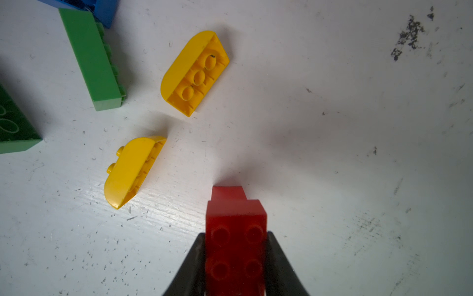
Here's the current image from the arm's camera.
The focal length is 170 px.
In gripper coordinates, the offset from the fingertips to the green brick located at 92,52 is 4.4 inches to the left, 3.6 inches up and 3.1 inches forward.
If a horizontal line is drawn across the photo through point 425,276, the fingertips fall above it.
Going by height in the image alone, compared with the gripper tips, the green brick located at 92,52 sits higher.
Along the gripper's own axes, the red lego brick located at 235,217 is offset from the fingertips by 0.0 inches to the left, 0.8 inches up and 0.1 inches back.
